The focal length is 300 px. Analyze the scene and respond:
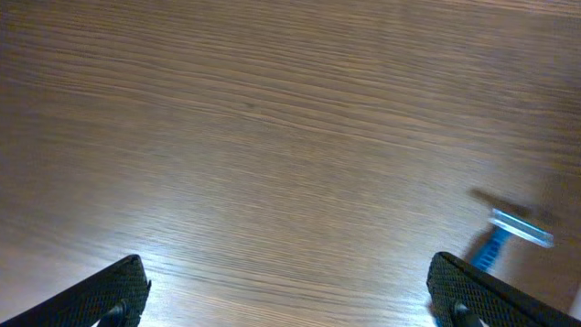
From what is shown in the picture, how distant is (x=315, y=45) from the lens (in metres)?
0.230

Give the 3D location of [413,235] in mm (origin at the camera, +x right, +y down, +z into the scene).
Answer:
(103, 61, 248)

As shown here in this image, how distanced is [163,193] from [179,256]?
0.212 feet

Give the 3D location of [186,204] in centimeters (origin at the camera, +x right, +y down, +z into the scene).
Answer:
(-9.7, 3.8, 27.5)

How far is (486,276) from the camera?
74 mm

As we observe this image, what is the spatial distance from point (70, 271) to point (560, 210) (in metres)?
0.456

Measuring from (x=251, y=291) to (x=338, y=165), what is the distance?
149mm

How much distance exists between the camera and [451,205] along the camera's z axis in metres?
0.238

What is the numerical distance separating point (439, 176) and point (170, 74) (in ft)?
0.778

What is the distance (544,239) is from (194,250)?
28.9 cm

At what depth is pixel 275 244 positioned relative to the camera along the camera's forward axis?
0.269 m

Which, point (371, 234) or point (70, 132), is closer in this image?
point (371, 234)

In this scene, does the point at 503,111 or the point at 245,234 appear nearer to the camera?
the point at 503,111

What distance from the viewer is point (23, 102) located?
0.278m

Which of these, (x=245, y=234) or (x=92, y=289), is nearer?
(x=92, y=289)

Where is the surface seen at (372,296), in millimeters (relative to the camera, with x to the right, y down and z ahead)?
(74, 119, 265)

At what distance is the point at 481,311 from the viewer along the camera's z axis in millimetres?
71

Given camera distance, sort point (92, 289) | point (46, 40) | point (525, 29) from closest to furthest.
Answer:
point (92, 289) → point (525, 29) → point (46, 40)

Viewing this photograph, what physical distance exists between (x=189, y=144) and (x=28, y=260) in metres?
0.235

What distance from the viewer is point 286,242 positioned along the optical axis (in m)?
0.267

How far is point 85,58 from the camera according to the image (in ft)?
0.854

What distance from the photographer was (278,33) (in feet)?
0.761

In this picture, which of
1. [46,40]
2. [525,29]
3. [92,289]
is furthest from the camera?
[46,40]
